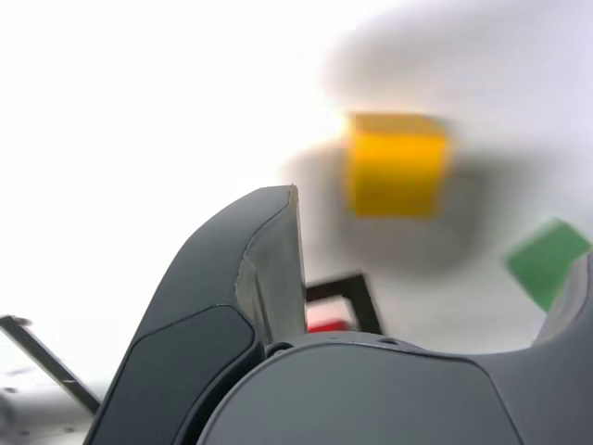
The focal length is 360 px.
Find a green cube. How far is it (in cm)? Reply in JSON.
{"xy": [547, 261], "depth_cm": 20.1}
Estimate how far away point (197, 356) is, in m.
0.07
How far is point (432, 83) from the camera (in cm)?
18.0
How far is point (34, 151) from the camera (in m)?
0.21
